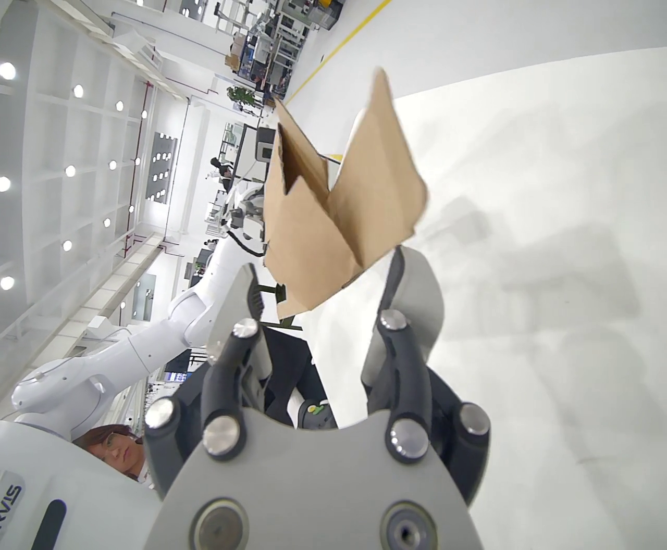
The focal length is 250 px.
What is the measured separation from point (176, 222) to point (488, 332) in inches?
302.35

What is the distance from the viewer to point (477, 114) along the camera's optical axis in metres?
0.29

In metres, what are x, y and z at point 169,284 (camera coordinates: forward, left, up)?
(6.127, 3.897, -0.524)

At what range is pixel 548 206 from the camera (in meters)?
0.21

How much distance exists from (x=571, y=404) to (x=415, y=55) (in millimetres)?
2030

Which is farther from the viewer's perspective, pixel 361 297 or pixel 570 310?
pixel 361 297

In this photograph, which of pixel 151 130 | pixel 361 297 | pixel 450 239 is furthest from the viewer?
pixel 151 130

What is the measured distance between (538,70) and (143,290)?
290.55 inches

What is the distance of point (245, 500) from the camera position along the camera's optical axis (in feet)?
0.16

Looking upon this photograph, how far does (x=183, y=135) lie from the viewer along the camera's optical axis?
6395mm

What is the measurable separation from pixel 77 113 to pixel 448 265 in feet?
22.18

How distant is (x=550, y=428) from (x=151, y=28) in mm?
7305

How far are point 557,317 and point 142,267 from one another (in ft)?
24.91

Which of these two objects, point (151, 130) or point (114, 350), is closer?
point (114, 350)

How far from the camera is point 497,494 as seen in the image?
202mm

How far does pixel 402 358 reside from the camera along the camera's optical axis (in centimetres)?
7.4

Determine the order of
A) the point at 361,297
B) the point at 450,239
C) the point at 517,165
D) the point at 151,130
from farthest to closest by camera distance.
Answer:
the point at 151,130, the point at 361,297, the point at 450,239, the point at 517,165

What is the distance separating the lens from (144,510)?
0.32 metres

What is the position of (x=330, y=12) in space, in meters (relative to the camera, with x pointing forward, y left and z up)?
(2.916, -0.088, 3.180)

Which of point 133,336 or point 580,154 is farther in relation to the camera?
point 133,336

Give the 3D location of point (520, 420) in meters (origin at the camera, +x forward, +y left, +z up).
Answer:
(0.201, -0.174, -0.138)

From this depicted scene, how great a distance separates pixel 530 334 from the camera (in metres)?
0.21

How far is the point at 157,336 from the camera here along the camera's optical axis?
1.713 ft
